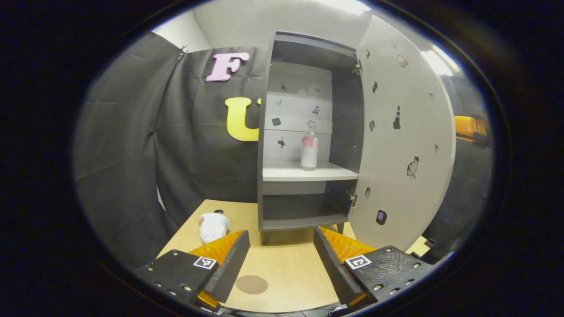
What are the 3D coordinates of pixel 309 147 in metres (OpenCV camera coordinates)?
(0.108, -0.058, 0.526)

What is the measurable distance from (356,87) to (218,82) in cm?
87.1

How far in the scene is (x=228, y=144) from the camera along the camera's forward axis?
0.838 m

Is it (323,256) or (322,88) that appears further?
(322,88)

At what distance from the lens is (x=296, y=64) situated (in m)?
0.639

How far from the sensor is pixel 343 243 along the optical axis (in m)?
0.101

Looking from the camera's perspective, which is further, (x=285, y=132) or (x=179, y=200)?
(x=179, y=200)

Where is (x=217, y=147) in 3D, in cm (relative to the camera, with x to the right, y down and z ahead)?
(-40.5, -9.8, 83.2)

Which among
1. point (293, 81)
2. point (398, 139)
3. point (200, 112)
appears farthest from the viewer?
point (200, 112)

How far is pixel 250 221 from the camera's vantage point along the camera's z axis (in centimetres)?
67.6

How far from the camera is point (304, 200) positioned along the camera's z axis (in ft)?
2.177

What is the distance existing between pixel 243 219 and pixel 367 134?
29.33 inches

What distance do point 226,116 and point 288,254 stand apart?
91.4 cm

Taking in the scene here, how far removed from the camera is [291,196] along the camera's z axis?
0.713 meters

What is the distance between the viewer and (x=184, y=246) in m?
0.386

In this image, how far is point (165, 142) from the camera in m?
0.732

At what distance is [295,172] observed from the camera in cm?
51.0

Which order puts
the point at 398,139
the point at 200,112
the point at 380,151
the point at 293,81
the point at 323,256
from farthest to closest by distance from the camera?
the point at 200,112, the point at 293,81, the point at 380,151, the point at 398,139, the point at 323,256

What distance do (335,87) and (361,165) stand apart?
0.513 metres

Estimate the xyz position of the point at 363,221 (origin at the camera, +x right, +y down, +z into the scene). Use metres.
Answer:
(0.292, 0.242, 0.395)

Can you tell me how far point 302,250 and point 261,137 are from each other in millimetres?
520

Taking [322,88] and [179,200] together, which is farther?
[179,200]

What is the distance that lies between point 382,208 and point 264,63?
1.194 metres
